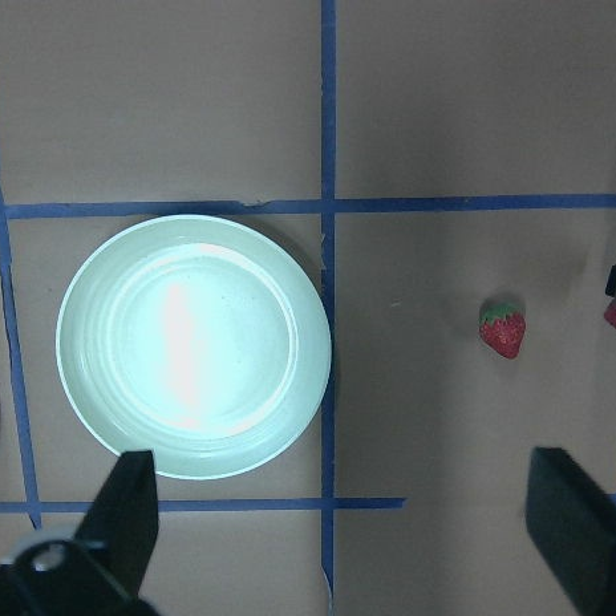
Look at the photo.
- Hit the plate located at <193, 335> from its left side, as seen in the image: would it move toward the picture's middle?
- Yes.
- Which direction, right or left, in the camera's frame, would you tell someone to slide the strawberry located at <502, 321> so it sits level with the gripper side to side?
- Left.
